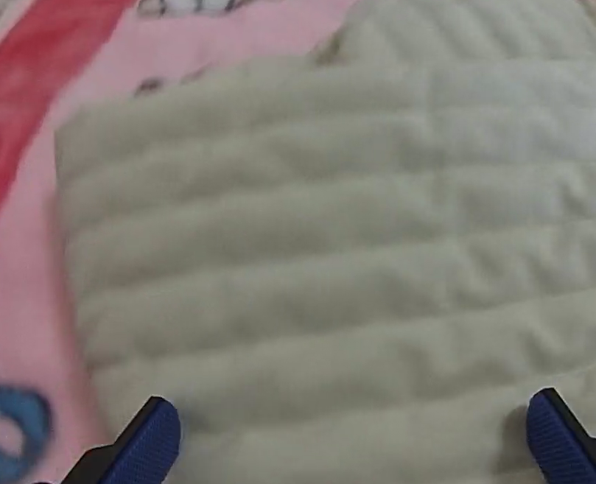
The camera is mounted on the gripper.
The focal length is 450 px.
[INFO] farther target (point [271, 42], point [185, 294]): Point [271, 42].
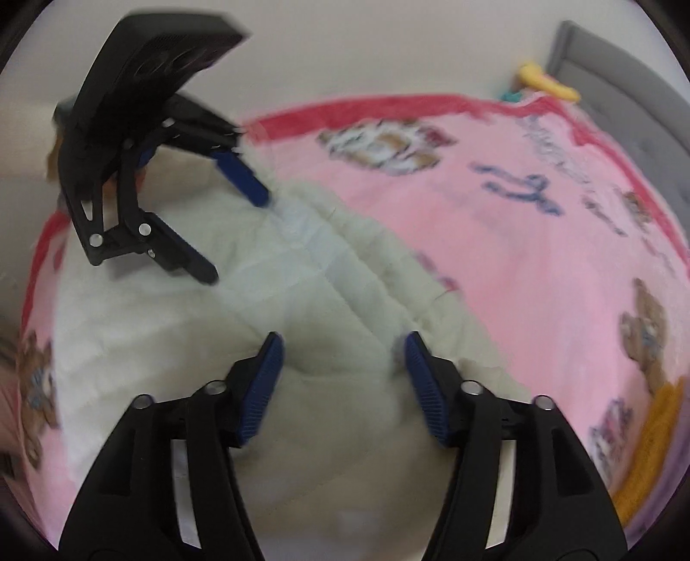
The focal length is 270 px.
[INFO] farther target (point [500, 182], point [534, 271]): Point [500, 182].
